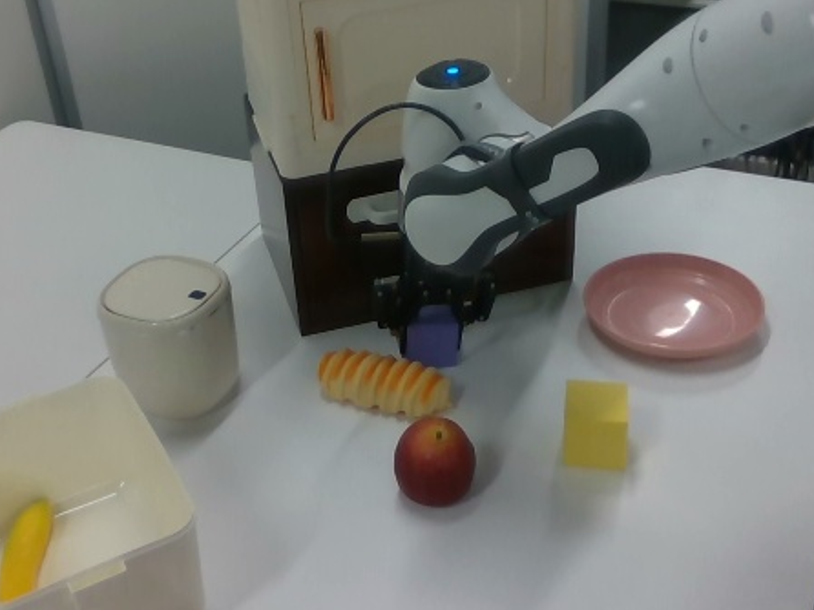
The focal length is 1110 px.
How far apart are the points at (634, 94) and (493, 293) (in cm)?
41.4
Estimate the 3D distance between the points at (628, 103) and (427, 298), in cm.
41.3
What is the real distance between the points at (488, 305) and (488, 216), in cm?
30.7
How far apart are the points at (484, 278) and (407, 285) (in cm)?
8.5
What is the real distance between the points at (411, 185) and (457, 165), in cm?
4.6
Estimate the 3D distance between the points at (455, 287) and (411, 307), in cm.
5.1
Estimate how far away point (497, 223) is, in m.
0.916
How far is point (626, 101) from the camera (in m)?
0.820
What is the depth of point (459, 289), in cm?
119.1
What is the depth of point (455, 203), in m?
0.933
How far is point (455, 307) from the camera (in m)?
1.200
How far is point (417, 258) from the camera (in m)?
1.137
